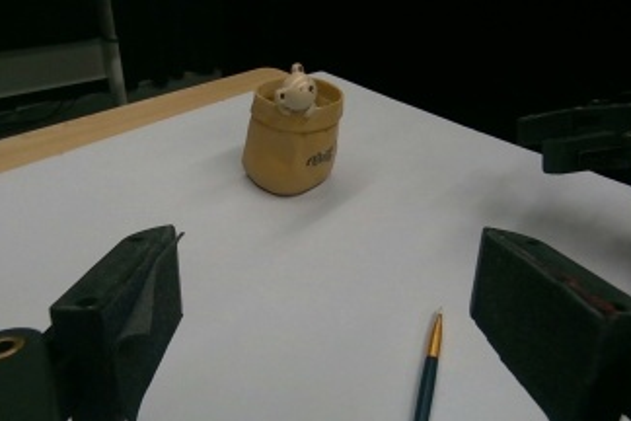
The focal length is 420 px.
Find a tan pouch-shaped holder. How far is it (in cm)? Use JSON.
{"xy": [293, 141], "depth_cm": 33.6}
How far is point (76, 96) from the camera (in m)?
1.684
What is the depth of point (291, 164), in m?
0.348
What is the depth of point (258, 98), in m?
0.333
